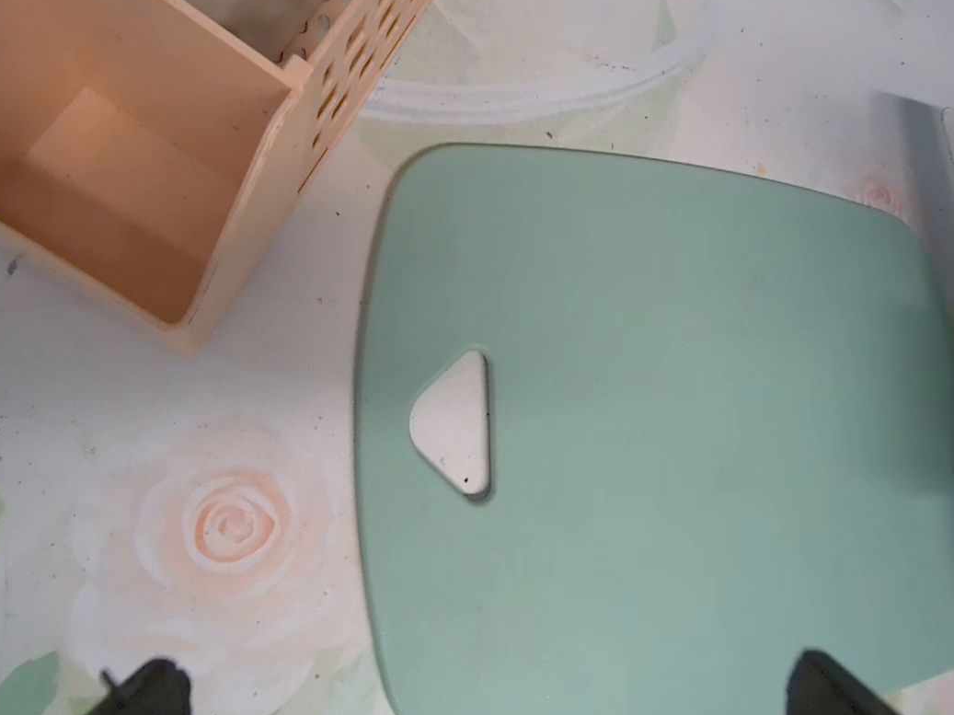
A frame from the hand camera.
Query: how far is the mint-green plastic cutting board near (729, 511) in front of gripper along the direction its pointing
(Unit: mm)
Result: 153
Query: So is the mint-green plastic cutting board left of the fingers, or right of them?
Result: right
